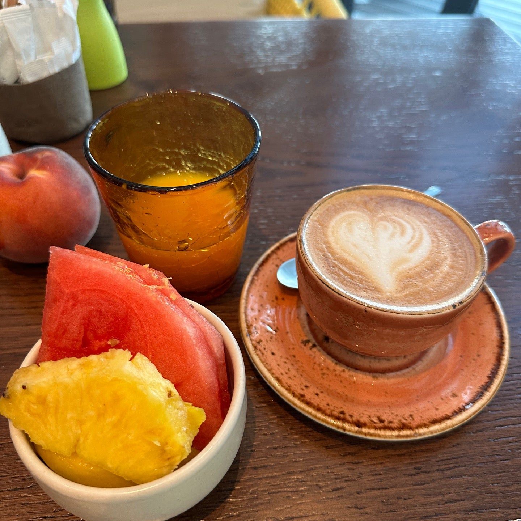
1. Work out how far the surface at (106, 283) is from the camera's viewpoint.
28.4 cm
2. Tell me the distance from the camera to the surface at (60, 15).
44.6 cm
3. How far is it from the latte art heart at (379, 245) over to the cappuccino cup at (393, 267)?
1.8 cm
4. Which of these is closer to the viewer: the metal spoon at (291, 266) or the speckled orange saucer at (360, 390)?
The speckled orange saucer
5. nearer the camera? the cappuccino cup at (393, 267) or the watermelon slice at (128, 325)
The watermelon slice
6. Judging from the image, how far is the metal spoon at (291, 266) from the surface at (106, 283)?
13.7 cm
